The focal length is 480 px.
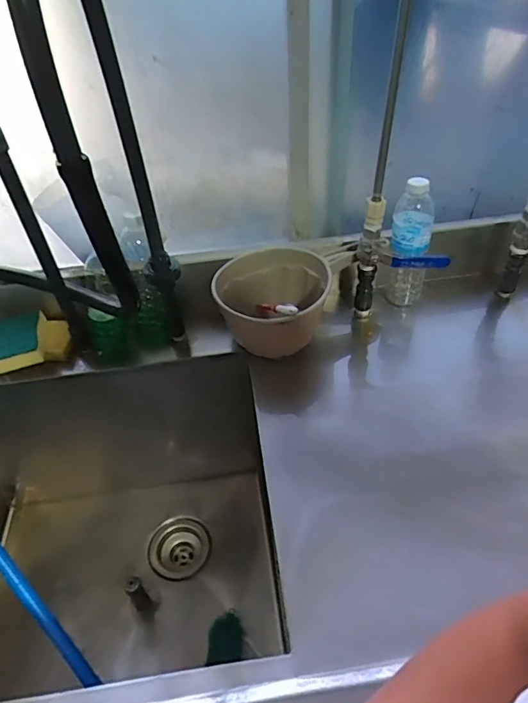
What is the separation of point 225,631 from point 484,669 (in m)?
0.55

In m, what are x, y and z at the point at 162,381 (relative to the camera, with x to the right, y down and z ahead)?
(-0.192, 0.056, 0.907)

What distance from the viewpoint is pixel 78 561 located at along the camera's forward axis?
0.88 metres

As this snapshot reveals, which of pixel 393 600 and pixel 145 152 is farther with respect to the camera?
pixel 145 152

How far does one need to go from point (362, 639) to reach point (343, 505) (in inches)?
5.55

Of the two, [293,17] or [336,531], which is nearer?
[336,531]

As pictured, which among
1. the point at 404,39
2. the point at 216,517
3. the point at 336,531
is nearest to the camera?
the point at 336,531

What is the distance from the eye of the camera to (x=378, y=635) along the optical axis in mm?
483

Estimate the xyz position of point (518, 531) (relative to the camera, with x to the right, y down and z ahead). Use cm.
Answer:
(28.8, 20.5, 54.5)

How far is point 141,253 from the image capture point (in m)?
0.72

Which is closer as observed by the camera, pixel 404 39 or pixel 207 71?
pixel 404 39

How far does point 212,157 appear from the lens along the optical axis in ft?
2.56

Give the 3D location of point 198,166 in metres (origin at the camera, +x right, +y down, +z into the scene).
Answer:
(-0.108, -0.306, 0.791)

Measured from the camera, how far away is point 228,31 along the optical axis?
2.246 ft

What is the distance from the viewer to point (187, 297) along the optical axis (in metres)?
0.80

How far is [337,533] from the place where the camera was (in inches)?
21.73

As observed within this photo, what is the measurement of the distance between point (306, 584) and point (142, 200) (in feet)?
1.64

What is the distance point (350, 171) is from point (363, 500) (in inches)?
21.64

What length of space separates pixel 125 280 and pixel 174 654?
0.69m

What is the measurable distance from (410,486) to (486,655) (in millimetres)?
251

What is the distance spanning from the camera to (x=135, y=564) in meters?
0.89

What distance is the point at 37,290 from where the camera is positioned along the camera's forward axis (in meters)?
0.77

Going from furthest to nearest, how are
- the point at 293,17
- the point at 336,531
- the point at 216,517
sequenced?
the point at 216,517
the point at 293,17
the point at 336,531
